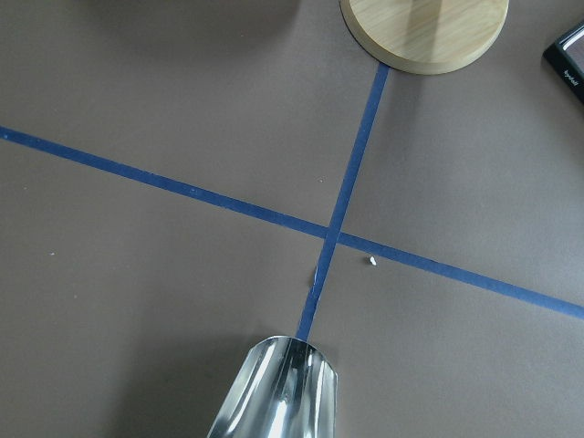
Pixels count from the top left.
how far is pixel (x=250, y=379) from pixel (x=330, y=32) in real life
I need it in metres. 0.297 m
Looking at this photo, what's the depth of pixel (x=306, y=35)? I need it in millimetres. 371 mm
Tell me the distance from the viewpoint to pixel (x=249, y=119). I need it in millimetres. 360 mm
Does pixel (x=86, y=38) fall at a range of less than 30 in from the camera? Yep
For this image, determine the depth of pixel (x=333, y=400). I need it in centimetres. 32.8 cm
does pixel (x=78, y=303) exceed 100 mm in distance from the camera Yep
